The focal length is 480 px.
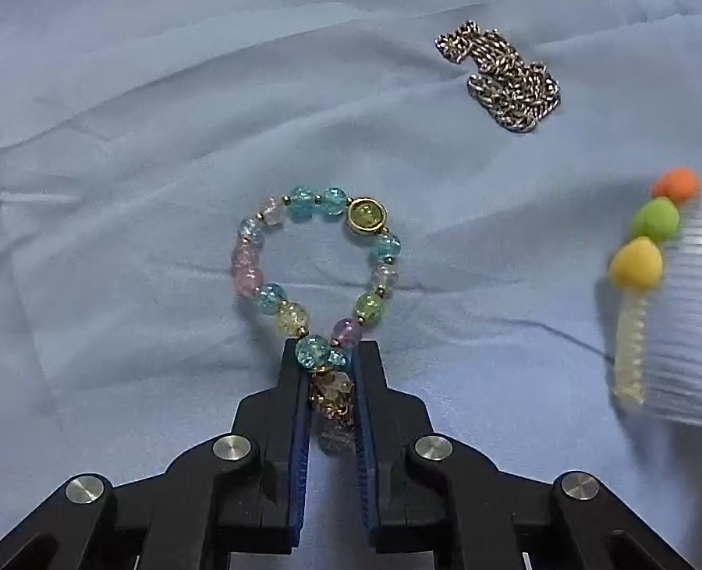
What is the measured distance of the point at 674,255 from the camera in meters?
0.12

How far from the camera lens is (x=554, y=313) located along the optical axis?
0.14 meters

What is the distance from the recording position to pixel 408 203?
0.490 ft

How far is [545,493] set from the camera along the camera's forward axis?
75mm

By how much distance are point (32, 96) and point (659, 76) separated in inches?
11.93

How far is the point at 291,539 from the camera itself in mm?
70

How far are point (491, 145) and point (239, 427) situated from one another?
0.437 ft

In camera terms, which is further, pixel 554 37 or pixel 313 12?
pixel 554 37

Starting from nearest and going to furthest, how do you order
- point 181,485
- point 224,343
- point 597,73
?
point 181,485, point 224,343, point 597,73

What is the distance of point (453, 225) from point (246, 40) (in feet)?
0.33

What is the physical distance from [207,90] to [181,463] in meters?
0.12

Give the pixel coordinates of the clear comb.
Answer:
[687, 297]

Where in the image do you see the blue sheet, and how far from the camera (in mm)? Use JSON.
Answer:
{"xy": [118, 32], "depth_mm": 147}

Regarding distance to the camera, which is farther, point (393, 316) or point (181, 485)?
point (393, 316)

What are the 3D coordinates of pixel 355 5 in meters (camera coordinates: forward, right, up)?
(0.178, 0.003, 0.117)

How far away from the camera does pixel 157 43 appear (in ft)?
0.49

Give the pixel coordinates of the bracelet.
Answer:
(317,266)

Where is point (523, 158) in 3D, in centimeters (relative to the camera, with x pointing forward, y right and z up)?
(16.8, 6.5, 4.6)

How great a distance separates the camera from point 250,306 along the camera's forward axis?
0.13m

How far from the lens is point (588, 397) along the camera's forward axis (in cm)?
13.5
